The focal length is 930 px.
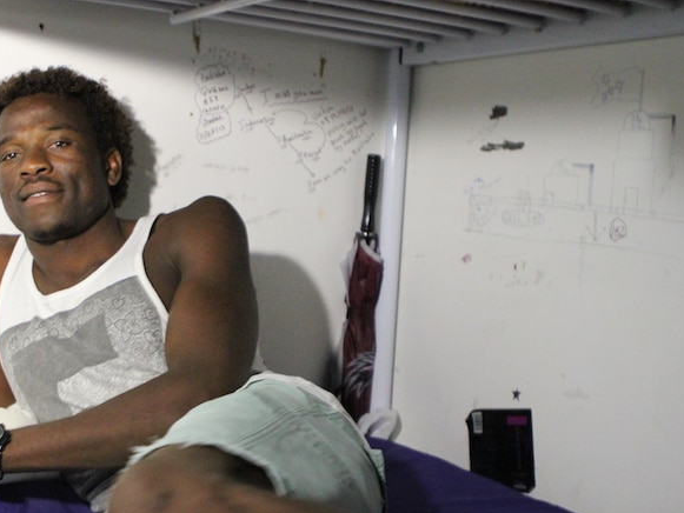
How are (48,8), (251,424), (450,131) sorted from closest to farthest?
(251,424), (48,8), (450,131)

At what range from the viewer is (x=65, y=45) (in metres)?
1.71

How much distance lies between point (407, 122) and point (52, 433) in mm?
1165

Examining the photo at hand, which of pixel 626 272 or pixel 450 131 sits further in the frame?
pixel 450 131

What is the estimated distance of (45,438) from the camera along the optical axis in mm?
1229

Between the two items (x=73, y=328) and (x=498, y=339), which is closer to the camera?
(x=73, y=328)

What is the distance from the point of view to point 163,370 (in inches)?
54.9

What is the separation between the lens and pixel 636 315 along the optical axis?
63.6 inches

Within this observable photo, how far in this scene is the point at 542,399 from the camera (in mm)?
1783

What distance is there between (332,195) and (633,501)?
0.90 meters

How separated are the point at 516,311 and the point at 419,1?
63 cm

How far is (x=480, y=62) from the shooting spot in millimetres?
1937

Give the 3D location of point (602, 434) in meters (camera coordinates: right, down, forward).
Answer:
(0.46, 0.32, 1.68)

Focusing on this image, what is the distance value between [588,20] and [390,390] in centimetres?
91

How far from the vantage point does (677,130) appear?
1.55 metres

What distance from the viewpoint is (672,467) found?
5.09 feet

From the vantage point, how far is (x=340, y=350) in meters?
2.14

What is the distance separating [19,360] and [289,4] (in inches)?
30.5

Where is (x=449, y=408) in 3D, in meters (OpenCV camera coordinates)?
(0.23, 0.32, 1.99)

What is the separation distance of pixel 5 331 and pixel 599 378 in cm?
103

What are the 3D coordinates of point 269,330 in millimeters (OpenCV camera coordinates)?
(-160, 161, 2025)

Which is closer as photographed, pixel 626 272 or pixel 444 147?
pixel 626 272

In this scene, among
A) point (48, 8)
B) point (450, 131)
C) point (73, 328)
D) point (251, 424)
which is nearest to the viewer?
point (251, 424)
